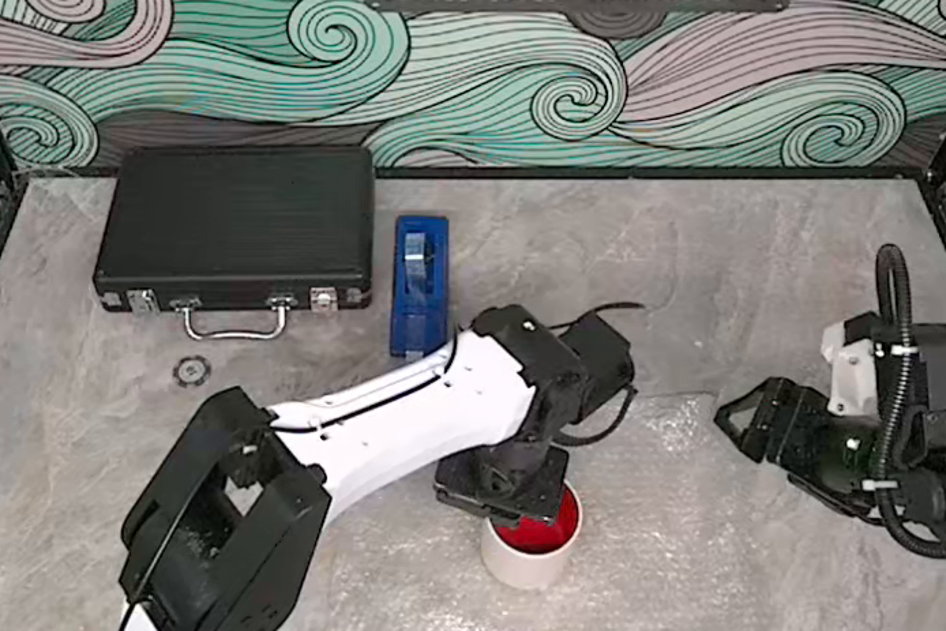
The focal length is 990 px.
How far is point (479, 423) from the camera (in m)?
0.625
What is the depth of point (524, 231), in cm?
118.7
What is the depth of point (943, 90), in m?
1.187
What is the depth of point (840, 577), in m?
0.908
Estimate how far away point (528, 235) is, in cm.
118.3
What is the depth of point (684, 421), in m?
0.991
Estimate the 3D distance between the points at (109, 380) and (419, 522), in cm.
36.6
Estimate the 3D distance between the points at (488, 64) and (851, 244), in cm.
47.7
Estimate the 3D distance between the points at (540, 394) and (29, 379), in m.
0.642
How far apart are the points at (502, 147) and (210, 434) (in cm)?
78.9
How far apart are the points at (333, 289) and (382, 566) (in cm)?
30.0
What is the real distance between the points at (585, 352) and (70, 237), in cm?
70.3
